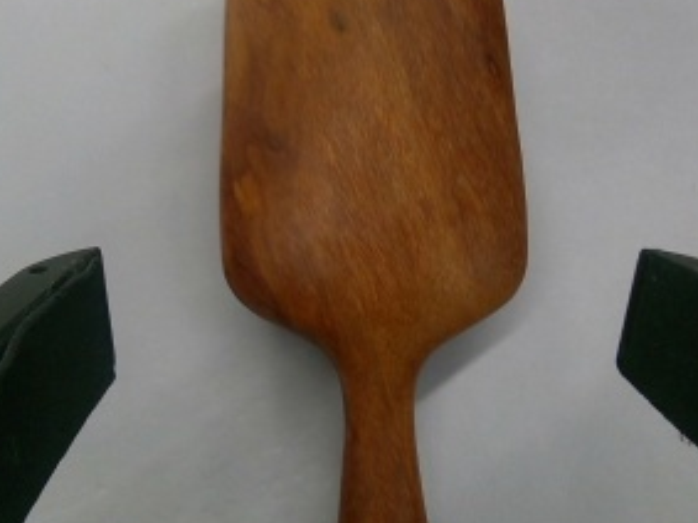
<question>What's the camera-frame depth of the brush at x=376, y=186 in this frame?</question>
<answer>approx. 0.14 m</answer>
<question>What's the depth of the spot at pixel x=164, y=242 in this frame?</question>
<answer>approx. 0.18 m</answer>
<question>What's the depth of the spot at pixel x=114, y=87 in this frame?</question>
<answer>approx. 0.20 m</answer>
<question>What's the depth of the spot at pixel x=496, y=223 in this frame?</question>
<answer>approx. 0.14 m</answer>
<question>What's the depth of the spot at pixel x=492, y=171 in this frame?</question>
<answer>approx. 0.14 m</answer>
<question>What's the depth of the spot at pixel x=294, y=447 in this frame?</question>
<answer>approx. 0.16 m</answer>
